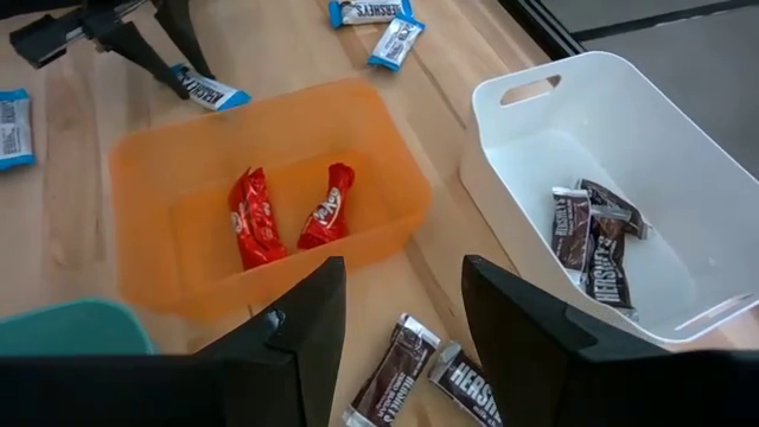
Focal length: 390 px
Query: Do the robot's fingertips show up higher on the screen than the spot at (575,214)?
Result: Nope
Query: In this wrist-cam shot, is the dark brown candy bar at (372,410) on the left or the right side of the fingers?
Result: Left
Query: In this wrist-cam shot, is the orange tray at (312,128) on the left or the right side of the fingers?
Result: Left
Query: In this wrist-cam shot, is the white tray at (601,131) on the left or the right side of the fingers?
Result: Right
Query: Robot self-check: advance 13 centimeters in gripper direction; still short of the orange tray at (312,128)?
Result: Yep
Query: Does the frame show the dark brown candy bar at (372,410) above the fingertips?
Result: Nope
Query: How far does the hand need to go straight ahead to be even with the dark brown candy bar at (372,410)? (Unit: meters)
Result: 0.074 meters
